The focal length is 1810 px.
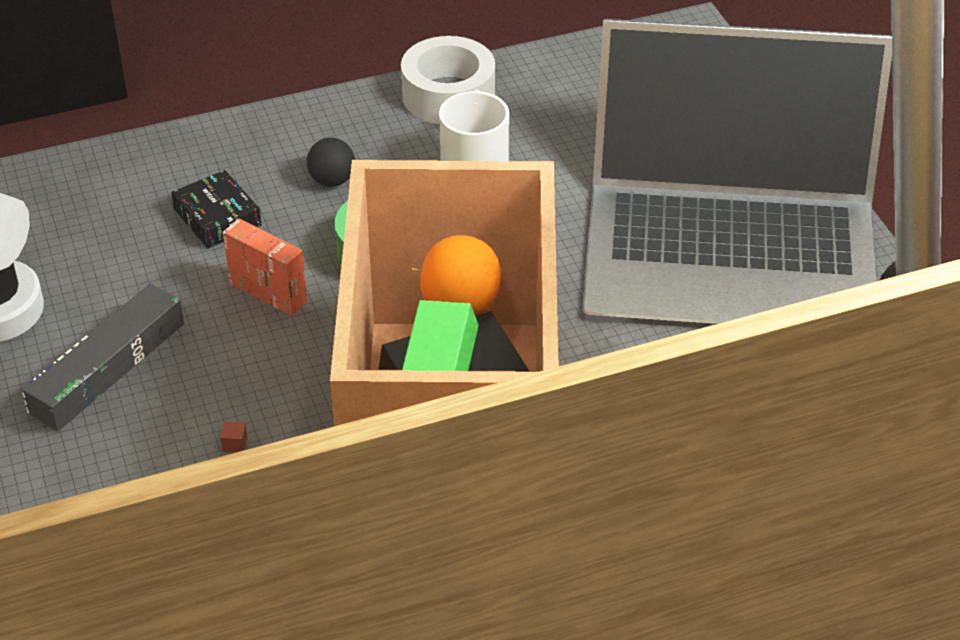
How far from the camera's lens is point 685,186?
2073 mm

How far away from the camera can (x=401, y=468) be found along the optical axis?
1294 mm

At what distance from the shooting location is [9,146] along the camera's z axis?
3602mm

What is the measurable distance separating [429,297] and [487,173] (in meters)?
0.139

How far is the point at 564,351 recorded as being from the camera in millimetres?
1911

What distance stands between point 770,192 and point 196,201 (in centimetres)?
65.3

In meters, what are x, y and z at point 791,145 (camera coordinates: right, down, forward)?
(0.352, -0.197, 2.040)

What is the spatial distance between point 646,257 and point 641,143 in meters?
0.145

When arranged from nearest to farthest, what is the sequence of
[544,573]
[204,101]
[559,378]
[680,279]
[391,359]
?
1. [559,378]
2. [544,573]
3. [391,359]
4. [680,279]
5. [204,101]

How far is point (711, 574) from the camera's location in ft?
5.032

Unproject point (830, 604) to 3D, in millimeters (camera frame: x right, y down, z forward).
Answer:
(318, 258, 1638)

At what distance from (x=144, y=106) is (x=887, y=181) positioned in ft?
4.922

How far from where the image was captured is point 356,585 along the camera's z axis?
53.94 inches

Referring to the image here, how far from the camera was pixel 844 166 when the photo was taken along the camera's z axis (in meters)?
2.044

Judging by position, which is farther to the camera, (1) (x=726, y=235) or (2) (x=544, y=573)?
(1) (x=726, y=235)

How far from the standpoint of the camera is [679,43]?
78.81 inches

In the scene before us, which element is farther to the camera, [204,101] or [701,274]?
[204,101]
